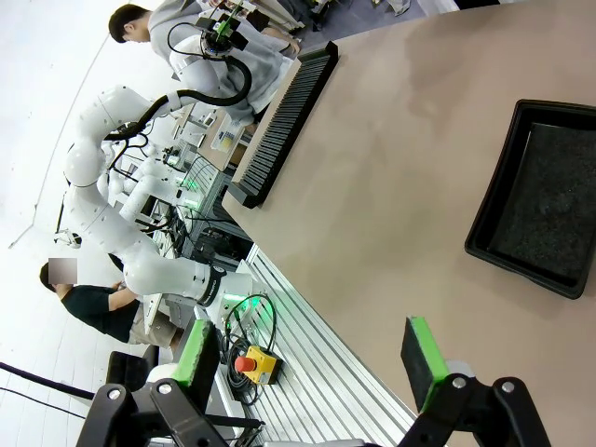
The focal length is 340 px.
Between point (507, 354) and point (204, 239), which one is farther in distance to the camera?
point (204, 239)

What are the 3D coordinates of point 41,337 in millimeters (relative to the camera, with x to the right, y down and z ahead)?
(-2671, 1112, 2620)

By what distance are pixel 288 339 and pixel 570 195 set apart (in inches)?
27.33

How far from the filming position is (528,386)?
22.7 cm

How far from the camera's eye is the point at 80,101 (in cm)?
392.1

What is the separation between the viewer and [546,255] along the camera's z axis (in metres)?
0.252

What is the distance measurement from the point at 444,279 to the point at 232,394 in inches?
29.93

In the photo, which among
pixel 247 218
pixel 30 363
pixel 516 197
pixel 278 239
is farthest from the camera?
pixel 30 363

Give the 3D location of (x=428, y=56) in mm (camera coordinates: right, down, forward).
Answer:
(227, -304, 502)

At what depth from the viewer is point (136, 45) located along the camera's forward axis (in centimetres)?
395.2

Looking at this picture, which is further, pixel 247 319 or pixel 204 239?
pixel 204 239

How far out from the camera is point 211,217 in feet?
6.587

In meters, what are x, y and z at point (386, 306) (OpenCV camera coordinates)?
(0.111, 0.097, 0.410)

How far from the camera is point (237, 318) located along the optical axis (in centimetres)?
97.6

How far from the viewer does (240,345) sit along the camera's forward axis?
935 mm

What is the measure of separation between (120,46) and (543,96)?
5.208 metres

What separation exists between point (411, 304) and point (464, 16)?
49.4 cm

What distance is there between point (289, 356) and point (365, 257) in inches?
16.53

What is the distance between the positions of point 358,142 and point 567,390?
0.507 metres

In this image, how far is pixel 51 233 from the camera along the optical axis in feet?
14.020

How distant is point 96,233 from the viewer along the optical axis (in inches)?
30.76

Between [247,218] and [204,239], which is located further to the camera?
[204,239]

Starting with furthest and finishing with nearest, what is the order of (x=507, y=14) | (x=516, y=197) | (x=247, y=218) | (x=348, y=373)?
(x=247, y=218), (x=348, y=373), (x=507, y=14), (x=516, y=197)
